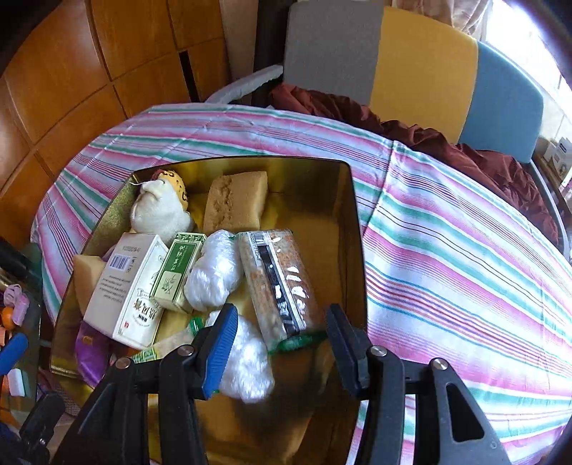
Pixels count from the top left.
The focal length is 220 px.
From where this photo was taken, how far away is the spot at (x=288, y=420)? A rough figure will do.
Approximately 13 centimeters.

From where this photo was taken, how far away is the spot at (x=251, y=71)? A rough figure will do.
Approximately 96 centimeters.

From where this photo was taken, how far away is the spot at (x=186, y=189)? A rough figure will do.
Approximately 26 centimeters.

